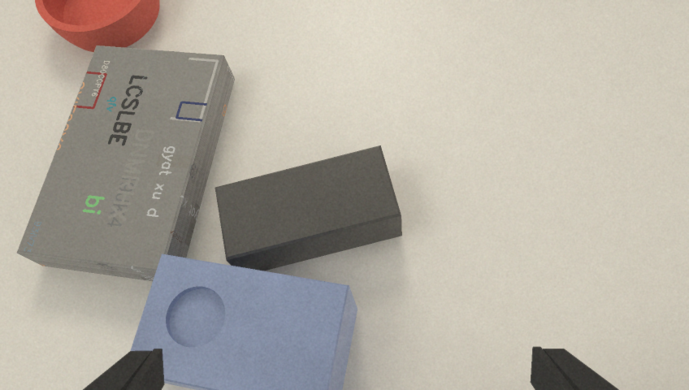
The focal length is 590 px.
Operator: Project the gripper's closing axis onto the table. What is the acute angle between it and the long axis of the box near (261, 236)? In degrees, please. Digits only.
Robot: 13
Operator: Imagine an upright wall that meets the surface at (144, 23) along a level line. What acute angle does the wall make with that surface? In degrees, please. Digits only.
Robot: 13
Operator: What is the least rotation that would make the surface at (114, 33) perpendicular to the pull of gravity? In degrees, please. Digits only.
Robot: 85
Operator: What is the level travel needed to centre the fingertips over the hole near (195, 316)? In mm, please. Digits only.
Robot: 54
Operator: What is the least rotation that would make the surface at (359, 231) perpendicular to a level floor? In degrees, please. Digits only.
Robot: 0
